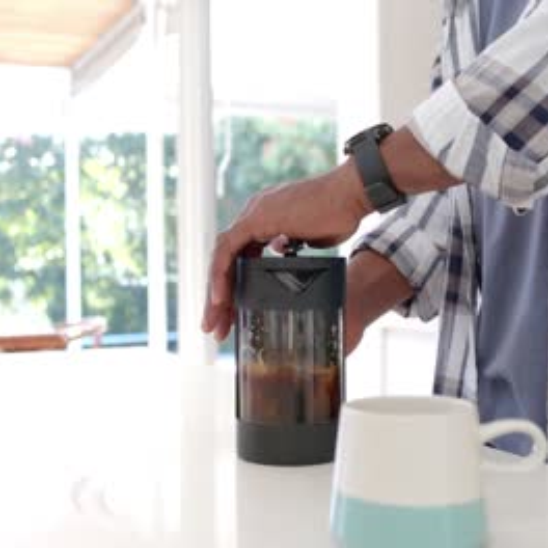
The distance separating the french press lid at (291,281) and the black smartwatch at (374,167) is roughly 0.16 m.
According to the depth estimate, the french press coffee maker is 1.25 m from the camera.
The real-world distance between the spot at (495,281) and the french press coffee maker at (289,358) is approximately 0.36 m.
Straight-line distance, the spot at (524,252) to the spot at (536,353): 0.11 m.
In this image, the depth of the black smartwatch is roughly 1.32 m.
